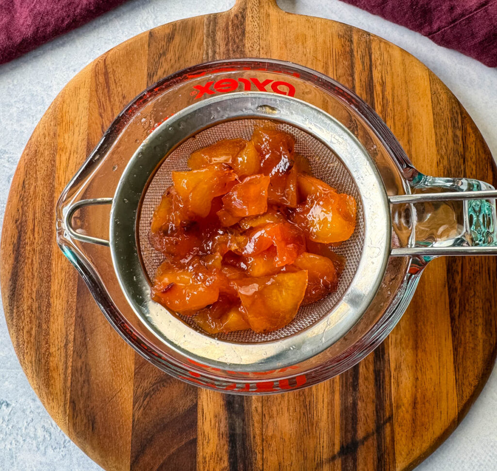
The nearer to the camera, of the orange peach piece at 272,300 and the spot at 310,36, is the orange peach piece at 272,300.
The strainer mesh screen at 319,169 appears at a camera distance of 286 millimeters.
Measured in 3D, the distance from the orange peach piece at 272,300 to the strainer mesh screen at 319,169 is 63 millimeters.
